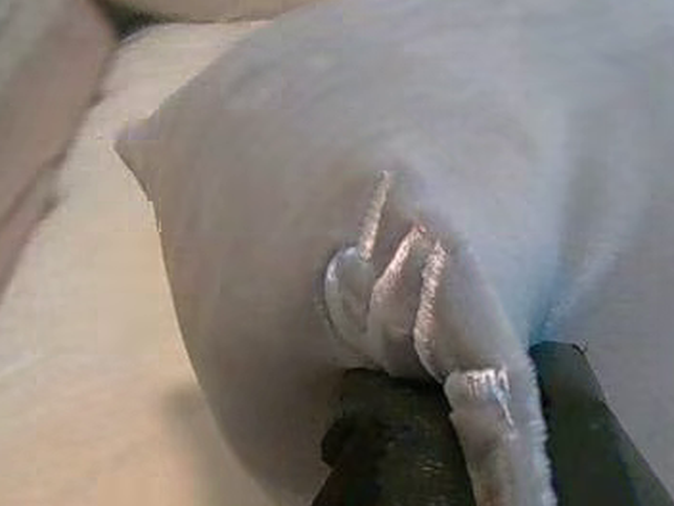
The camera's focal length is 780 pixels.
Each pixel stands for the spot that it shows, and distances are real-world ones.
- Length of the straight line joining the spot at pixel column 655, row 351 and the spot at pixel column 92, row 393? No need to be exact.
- 39 centimeters.
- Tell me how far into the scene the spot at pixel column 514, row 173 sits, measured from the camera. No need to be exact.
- 10 centimeters.
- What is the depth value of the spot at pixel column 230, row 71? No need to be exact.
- 21 centimeters.
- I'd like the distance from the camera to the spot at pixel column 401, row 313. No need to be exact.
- 8 centimeters.
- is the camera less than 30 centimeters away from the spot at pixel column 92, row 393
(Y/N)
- N.
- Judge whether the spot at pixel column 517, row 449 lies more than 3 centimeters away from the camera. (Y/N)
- Y.
